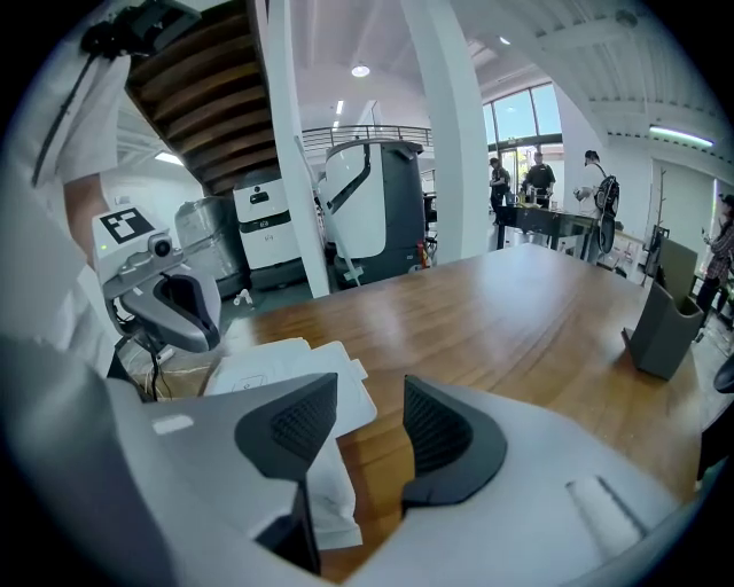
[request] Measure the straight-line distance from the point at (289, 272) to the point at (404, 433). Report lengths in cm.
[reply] 160.8cm
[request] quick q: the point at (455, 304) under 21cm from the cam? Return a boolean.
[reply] false
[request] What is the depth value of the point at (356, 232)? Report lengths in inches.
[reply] 45.9in
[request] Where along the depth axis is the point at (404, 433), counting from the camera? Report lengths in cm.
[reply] 12.2cm
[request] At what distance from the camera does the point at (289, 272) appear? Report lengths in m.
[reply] 1.507m
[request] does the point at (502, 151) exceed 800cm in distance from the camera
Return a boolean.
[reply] false
